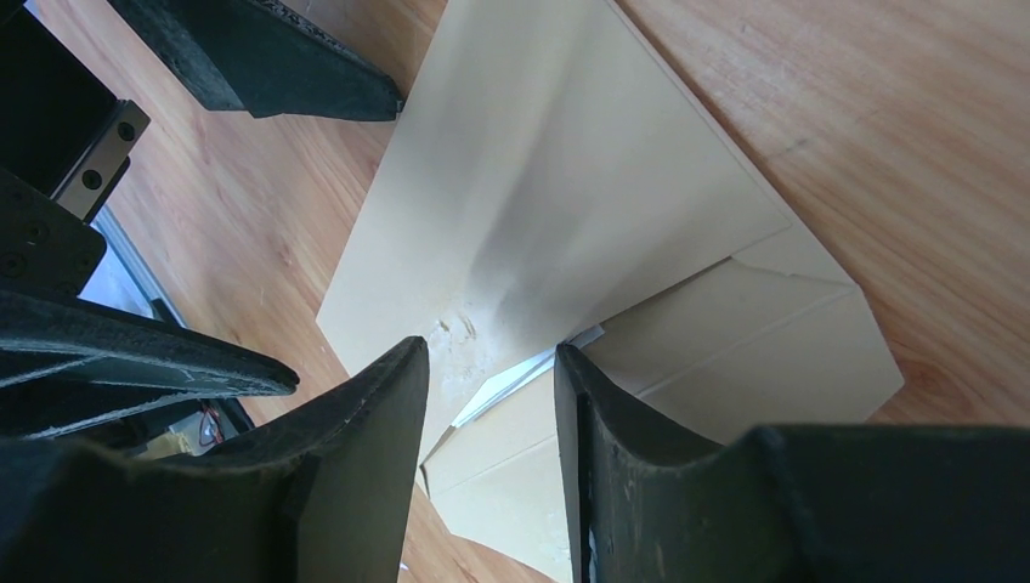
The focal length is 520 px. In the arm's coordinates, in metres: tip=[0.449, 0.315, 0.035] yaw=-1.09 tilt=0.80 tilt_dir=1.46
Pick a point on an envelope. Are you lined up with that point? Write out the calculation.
Envelope: at (573, 211)
Spot straight below the gripper: (526, 327)
Error right in the picture ≈ 0.017 m
Error up in the picture ≈ 0.041 m
Picture right, in the arm's axes = (cos(yaw), sin(yaw)) = (cos(-1.09), sin(-1.09)) = (0.462, -0.887)
Picture up, in the arm's axes = (-sin(yaw), cos(yaw)) = (0.887, 0.462)
Move = error right × picture right + error up × picture up = 0.017 × (0.462, -0.887) + 0.041 × (0.887, 0.462) = (0.044, 0.004) m
New position = tip + move = (0.449, 0.315) + (0.044, 0.004) = (0.493, 0.319) m
Length of the move = √(0.044² + 0.004²) = 0.044 m
Lined up (within 0.02 m)? 0.044 ≥ 0.02, so no
